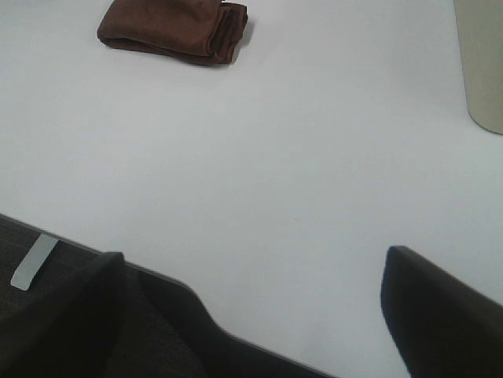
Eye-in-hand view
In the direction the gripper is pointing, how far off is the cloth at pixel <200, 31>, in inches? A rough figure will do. 16
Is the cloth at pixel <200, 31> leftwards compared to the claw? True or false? True.
